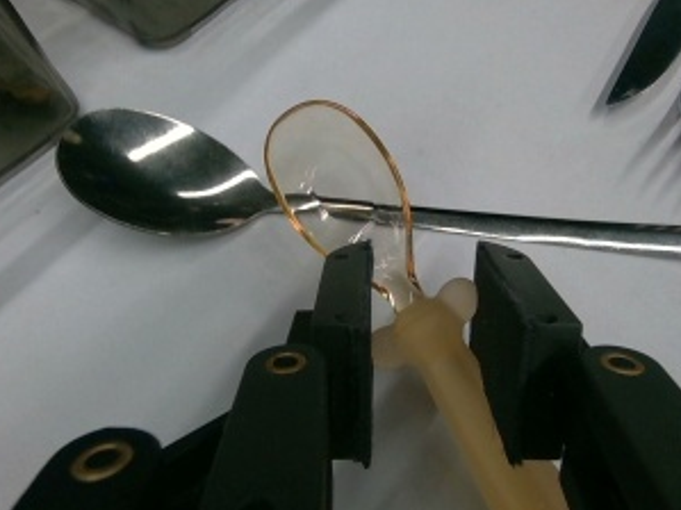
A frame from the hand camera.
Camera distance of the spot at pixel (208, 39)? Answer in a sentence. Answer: It's 17.3 centimeters away.
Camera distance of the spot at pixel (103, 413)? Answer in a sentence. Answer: It's 12.0 centimeters away.
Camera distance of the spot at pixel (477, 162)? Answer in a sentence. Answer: It's 14.7 centimeters away.
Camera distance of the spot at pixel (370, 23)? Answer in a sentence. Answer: It's 17.4 centimeters away.
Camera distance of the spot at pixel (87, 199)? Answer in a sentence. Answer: It's 12.5 centimeters away.
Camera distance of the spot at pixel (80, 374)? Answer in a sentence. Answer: It's 12.4 centimeters away.
